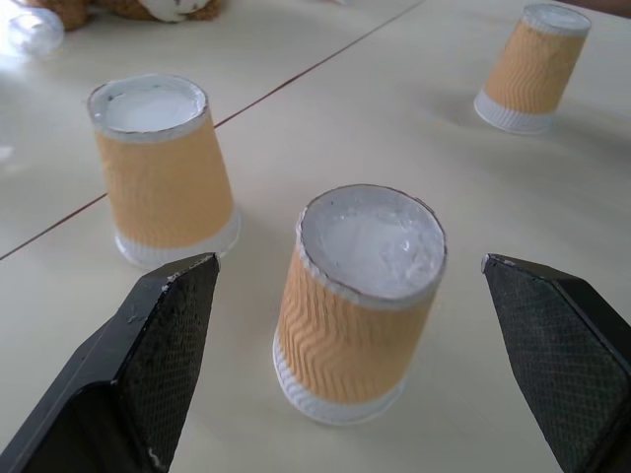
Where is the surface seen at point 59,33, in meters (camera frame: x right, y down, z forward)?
(-0.231, -0.185, 0.347)

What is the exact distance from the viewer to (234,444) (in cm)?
16.1

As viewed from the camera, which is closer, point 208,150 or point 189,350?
point 189,350

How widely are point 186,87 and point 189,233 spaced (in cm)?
7.1

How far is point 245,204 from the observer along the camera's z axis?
0.813ft

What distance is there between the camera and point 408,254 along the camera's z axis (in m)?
0.126

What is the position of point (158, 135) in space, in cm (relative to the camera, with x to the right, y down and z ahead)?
(-6.6, -4.3, 16.2)

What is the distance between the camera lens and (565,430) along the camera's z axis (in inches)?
2.68

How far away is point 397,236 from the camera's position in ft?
0.429

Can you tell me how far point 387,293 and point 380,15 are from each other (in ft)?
1.543

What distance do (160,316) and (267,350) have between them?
12.8 centimetres

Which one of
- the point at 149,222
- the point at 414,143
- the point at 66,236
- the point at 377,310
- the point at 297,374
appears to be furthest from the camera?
the point at 414,143

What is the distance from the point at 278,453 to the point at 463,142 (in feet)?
0.880

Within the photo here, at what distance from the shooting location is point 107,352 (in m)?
0.060

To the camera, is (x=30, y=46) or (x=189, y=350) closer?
(x=189, y=350)

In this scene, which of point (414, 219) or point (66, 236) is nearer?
point (414, 219)

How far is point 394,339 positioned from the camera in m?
0.132

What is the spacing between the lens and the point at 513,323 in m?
0.087

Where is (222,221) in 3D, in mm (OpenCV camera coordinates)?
(-51, -9, 214)

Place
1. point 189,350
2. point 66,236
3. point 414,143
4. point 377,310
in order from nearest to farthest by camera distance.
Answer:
point 189,350 → point 377,310 → point 66,236 → point 414,143

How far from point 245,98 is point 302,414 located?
0.845 feet

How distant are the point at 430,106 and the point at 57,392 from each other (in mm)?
354

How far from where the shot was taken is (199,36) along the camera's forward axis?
395 millimetres
